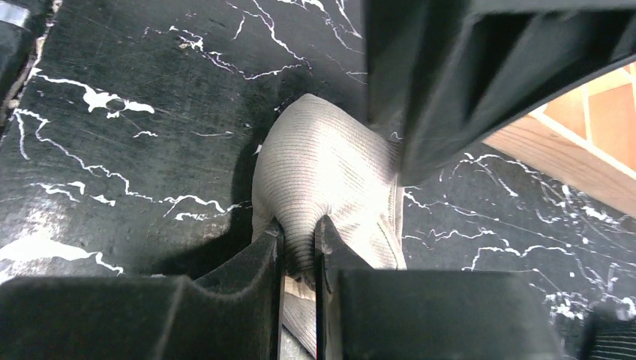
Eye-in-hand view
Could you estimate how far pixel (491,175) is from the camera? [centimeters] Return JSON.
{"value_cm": 26.6}
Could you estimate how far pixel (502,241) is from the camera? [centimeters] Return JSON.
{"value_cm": 25.8}
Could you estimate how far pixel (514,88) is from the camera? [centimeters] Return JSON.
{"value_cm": 11.9}
